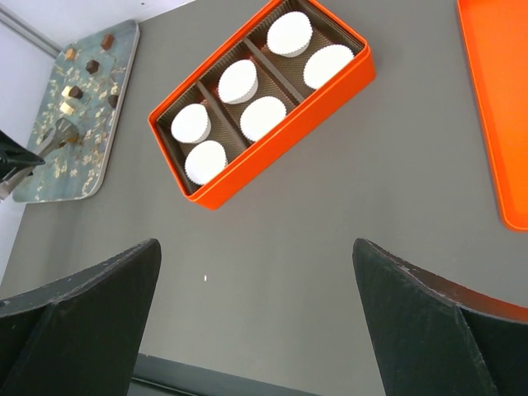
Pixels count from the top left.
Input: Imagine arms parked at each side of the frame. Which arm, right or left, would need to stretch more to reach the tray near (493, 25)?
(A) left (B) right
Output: A
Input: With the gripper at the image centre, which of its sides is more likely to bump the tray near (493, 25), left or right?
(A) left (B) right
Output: B
